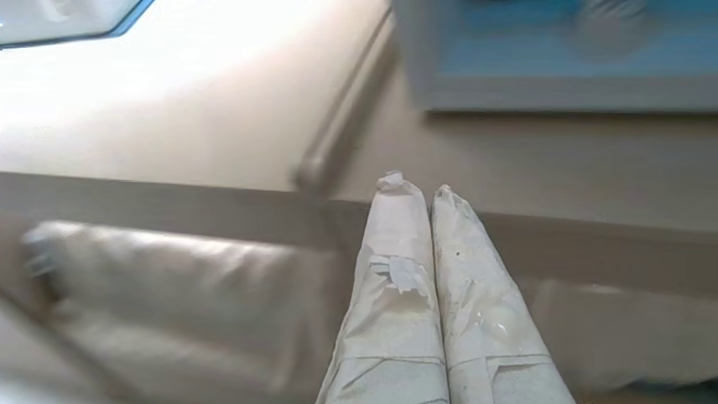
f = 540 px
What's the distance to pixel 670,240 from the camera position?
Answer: 40.4 cm.
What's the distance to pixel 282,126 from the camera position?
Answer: 59.5 cm.
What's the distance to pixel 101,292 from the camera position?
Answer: 111.1 cm.
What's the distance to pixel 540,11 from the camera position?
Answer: 53.1 cm.
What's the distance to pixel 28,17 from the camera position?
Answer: 88.7 cm.
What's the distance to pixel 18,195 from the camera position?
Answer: 70.8 cm.
